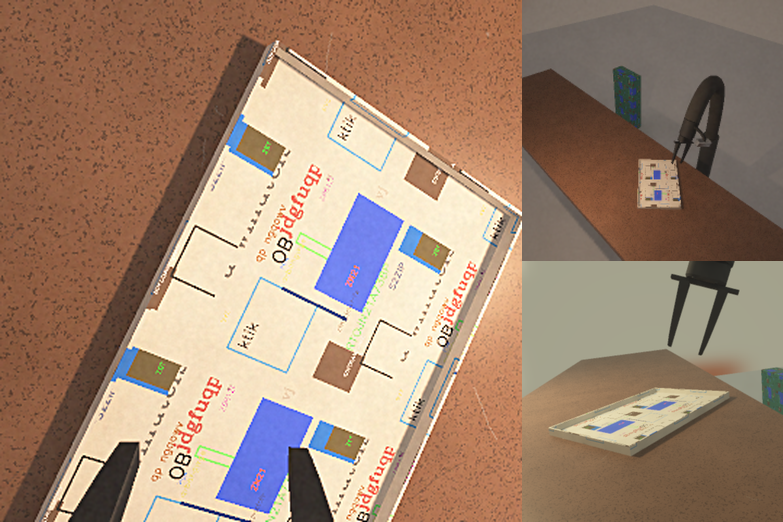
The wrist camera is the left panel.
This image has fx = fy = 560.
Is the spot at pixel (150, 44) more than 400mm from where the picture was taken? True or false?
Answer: false
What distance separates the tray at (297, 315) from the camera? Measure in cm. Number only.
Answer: 28.9
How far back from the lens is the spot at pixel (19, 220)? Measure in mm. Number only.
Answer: 238
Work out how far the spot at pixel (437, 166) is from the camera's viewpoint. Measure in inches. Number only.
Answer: 12.3
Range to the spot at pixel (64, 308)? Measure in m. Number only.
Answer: 0.249
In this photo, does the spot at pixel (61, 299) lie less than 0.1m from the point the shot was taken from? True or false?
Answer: false
